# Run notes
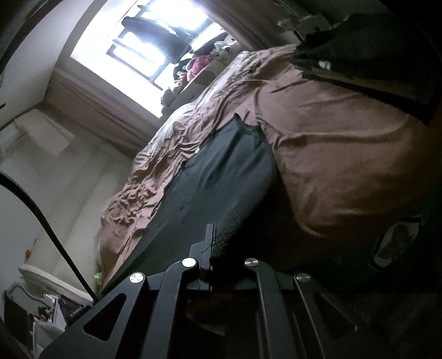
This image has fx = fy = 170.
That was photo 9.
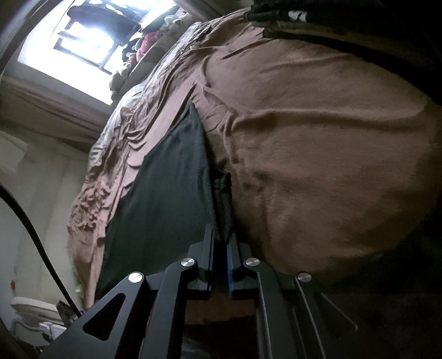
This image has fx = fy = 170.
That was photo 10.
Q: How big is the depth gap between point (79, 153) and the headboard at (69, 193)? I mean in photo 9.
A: 1.0 feet
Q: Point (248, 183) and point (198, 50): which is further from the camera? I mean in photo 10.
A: point (198, 50)
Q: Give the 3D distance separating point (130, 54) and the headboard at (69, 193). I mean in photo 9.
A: 6.0 feet
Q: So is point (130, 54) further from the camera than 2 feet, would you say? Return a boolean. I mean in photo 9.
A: true
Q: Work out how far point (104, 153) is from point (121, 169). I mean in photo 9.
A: 1.0 feet
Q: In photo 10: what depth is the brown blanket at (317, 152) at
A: 0.4 feet
